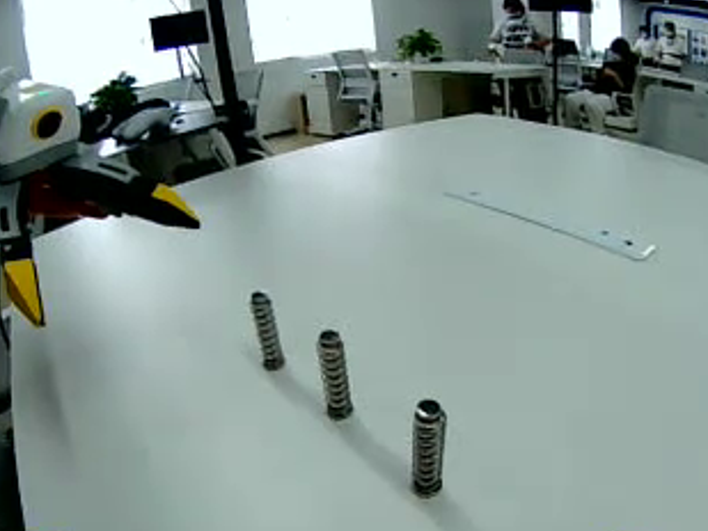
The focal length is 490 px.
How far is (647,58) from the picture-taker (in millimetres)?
5508

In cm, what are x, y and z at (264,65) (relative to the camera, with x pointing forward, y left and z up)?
(480.4, 92.9, 216.2)

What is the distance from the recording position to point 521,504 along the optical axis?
0.704 ft

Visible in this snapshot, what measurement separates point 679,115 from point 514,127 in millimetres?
412

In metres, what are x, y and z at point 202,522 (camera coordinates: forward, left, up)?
(0.220, 0.080, -0.135)

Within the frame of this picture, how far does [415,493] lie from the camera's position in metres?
0.231

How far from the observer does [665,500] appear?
197 millimetres

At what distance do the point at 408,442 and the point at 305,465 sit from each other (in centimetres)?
6.1

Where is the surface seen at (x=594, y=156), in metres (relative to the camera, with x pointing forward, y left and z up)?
(0.830, -0.458, 0.218)

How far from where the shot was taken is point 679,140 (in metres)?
0.898

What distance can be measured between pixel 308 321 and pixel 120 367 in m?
0.162

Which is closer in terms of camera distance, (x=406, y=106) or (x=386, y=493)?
(x=386, y=493)

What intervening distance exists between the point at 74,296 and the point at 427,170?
0.558 m

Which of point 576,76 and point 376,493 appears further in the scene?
point 576,76

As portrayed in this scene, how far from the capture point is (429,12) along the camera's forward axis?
18.275ft

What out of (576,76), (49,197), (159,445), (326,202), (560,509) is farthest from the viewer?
(576,76)

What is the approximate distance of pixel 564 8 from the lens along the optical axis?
3102 mm

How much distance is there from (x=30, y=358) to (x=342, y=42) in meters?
5.480

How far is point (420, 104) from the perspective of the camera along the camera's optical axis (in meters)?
3.972

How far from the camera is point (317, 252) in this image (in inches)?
20.40

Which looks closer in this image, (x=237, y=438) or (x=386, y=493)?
(x=386, y=493)

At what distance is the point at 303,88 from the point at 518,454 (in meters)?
5.354

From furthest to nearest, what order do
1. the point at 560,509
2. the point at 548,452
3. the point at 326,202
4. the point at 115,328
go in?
1. the point at 326,202
2. the point at 115,328
3. the point at 548,452
4. the point at 560,509
